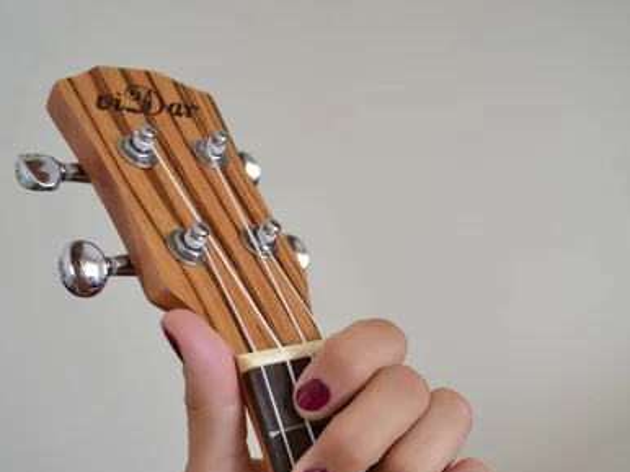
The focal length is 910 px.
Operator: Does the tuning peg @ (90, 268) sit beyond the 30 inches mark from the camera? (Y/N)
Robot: N.
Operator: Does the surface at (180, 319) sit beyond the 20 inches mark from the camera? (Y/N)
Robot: N.
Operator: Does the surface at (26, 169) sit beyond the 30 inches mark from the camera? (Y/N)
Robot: N.
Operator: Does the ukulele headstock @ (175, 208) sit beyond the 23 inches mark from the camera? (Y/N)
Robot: N.
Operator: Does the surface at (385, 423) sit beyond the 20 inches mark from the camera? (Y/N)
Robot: N.
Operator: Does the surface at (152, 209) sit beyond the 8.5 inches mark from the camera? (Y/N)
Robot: Y.
